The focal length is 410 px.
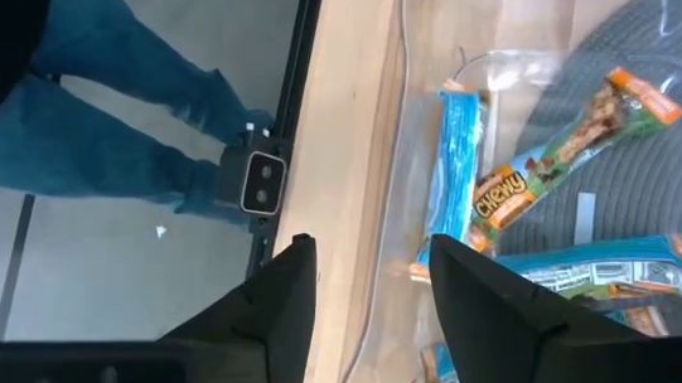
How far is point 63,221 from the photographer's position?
1441 millimetres

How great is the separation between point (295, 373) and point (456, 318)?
36 mm

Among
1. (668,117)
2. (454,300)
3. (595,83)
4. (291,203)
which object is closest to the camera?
(454,300)

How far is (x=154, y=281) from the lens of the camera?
1.245 metres

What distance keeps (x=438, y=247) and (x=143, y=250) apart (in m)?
1.355

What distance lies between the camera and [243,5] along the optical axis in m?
1.437

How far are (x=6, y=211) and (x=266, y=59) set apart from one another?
1.155m

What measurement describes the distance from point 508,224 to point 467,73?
10.8 cm

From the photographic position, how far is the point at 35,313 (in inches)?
56.09

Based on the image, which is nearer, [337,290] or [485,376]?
[485,376]

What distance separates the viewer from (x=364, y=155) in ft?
1.002

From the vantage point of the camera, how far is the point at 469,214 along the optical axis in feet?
0.829

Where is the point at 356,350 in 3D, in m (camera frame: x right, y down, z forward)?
(0.011, 0.113, 0.293)

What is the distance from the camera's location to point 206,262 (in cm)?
118.3

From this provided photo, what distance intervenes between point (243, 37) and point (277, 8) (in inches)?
6.09

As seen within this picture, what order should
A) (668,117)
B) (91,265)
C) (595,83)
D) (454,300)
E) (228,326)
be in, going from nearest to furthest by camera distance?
1. (228,326)
2. (454,300)
3. (668,117)
4. (595,83)
5. (91,265)

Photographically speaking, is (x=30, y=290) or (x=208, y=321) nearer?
(x=208, y=321)

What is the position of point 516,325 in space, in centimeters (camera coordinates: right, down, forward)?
(2.8, 2.2, 6.6)

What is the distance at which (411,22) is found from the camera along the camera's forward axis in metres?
0.303

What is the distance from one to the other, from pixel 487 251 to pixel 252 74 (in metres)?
1.268

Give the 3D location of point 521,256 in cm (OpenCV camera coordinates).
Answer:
(11.0, 4.0, 25.0)

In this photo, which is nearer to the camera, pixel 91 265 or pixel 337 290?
pixel 337 290

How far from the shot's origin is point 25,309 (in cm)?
144.7
